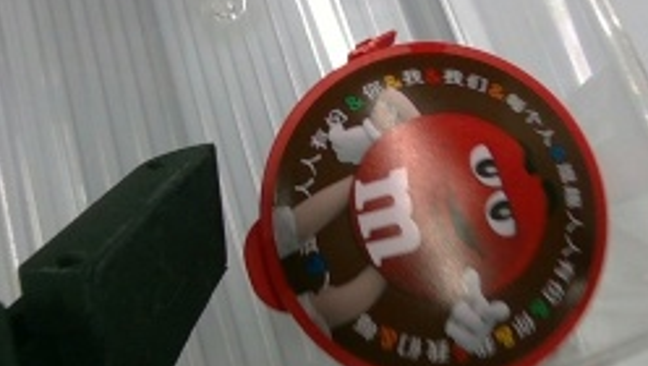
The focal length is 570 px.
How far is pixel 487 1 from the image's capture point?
0.642 ft

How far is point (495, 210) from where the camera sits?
0.097m

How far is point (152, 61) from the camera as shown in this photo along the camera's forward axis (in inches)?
7.39

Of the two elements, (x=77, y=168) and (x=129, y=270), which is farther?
(x=77, y=168)

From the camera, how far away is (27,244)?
17.4 centimetres

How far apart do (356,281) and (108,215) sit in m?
0.040

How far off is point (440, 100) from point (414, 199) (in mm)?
19

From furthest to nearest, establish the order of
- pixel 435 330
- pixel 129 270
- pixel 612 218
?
1. pixel 612 218
2. pixel 435 330
3. pixel 129 270

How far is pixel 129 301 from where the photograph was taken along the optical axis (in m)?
0.073

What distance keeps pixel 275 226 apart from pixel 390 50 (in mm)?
39

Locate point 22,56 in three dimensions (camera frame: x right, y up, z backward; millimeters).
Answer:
(-92, 40, -187)

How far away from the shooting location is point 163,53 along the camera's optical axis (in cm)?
18.8

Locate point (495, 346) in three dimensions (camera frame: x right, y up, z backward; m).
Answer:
(0.029, -0.027, -0.094)

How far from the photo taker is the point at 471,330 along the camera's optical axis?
9.5 centimetres

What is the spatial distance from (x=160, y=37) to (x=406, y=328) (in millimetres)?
135

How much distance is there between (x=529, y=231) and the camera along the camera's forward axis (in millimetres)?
97

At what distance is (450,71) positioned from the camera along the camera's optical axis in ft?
0.341

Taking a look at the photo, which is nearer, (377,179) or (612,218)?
(377,179)

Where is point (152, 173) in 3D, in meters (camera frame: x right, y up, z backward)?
(-0.025, 0.002, -0.088)

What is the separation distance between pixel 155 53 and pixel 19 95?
41 millimetres

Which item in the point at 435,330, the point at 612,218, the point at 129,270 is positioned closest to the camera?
the point at 129,270

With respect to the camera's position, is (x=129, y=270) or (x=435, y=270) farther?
(x=435, y=270)

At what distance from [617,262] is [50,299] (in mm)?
165
